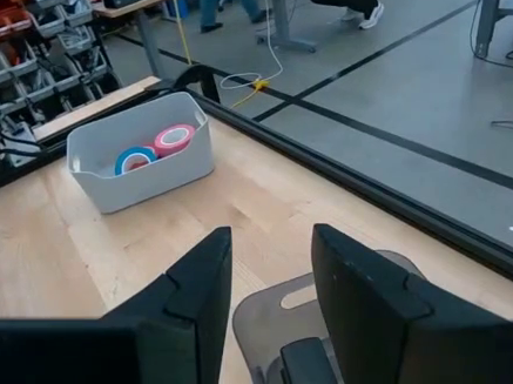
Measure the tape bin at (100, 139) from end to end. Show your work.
Physical size: about 18.3 cm
Endpoints: (74, 177), (208, 128)
Size in the image = sqrt((208 - 74)^2 + (177 - 128)^2) = 143 px
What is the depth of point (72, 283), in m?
0.44
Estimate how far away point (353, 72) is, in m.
2.63
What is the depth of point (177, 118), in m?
0.61
